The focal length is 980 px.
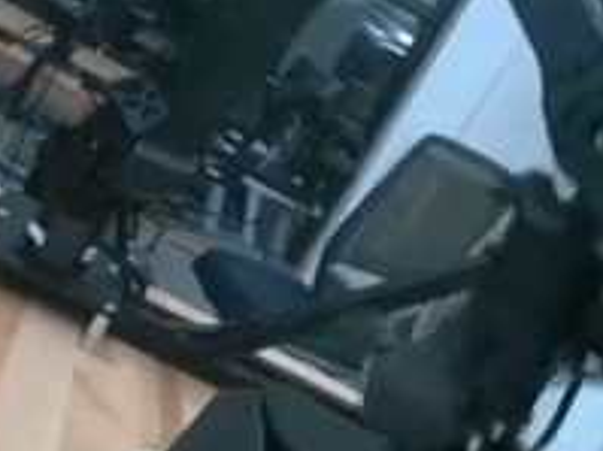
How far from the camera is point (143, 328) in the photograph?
2.526ft

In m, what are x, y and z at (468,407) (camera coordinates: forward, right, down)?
(0.519, 0.084, 0.094)

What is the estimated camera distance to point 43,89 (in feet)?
6.289

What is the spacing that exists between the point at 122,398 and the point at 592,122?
1.152 ft

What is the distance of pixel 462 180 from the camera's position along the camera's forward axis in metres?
3.029

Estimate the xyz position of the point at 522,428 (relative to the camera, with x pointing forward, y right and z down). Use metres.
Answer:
(0.526, 0.113, 0.106)

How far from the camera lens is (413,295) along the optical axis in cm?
79.1

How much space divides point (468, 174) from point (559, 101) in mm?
2525

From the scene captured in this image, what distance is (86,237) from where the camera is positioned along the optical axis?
0.752m

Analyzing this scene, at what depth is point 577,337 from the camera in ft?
1.700

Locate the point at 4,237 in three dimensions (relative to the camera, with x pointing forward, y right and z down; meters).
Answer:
(0.749, -0.234, 0.009)

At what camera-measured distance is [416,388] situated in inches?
20.65

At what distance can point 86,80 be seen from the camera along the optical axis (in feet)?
6.749

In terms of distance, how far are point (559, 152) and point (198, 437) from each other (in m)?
0.461

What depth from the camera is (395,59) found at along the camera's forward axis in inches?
168.23
